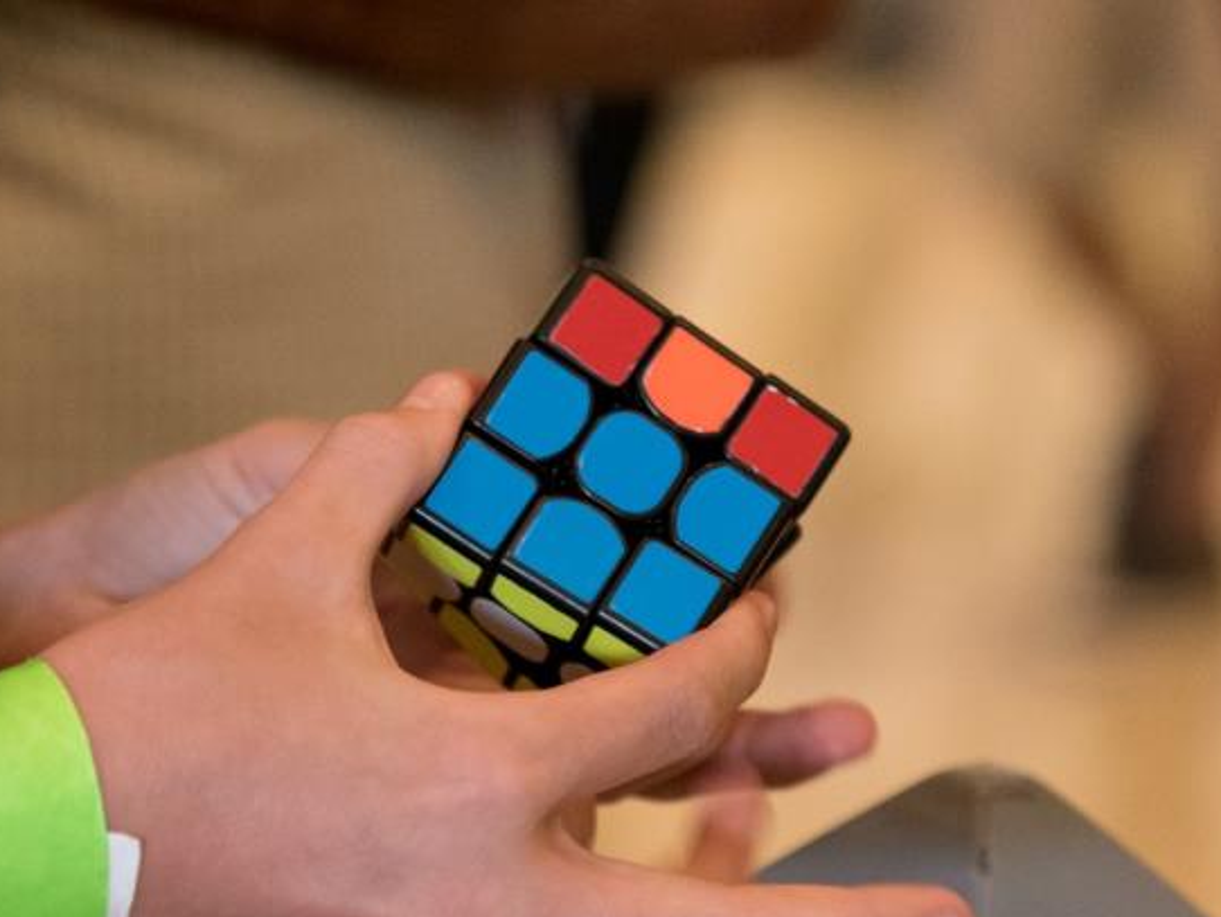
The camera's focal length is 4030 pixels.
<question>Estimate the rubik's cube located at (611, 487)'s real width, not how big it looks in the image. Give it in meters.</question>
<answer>0.061m</answer>
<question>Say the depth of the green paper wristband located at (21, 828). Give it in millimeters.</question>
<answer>670mm</answer>
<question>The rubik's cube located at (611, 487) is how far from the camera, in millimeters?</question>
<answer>748mm</answer>
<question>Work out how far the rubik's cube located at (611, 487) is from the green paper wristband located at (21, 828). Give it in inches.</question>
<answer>5.7in</answer>
